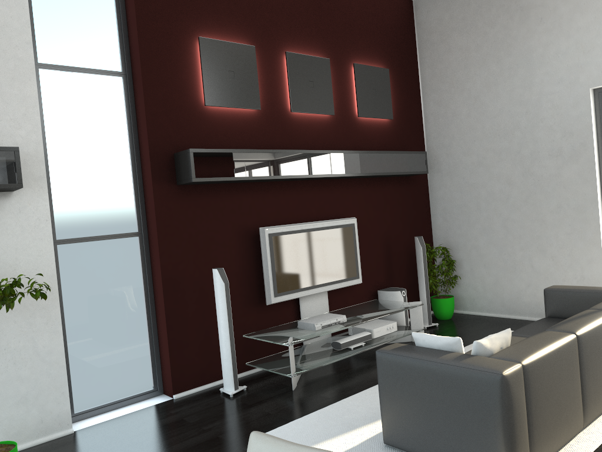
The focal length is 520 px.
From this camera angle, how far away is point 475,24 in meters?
6.80

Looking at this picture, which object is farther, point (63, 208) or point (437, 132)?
point (437, 132)

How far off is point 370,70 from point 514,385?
4.86 m

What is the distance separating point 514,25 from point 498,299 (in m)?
3.47

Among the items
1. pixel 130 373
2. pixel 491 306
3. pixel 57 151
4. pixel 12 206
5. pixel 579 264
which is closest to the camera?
pixel 12 206

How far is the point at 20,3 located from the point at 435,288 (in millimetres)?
5601

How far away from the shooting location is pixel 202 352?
507 centimetres

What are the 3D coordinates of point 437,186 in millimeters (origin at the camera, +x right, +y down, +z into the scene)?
(1953, -559, 7451)

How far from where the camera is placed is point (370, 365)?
5.30 m

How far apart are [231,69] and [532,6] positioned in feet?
12.2

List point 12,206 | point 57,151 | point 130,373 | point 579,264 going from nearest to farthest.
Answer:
1. point 12,206
2. point 57,151
3. point 130,373
4. point 579,264

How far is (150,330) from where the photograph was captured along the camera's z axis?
4.96m

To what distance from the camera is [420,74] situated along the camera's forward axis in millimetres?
7503

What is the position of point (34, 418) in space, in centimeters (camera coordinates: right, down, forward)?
(-208, 151, 409)

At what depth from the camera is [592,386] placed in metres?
3.53

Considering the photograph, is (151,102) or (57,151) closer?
(57,151)

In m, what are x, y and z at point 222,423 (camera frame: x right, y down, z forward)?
(-0.63, 1.57, 4.15)

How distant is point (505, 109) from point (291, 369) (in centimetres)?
427

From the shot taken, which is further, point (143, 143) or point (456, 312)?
point (456, 312)

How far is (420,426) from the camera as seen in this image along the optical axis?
3213mm

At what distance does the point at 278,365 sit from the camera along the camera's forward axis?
5128mm

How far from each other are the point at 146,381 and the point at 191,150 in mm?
2202

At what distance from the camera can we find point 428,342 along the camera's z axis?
341 cm
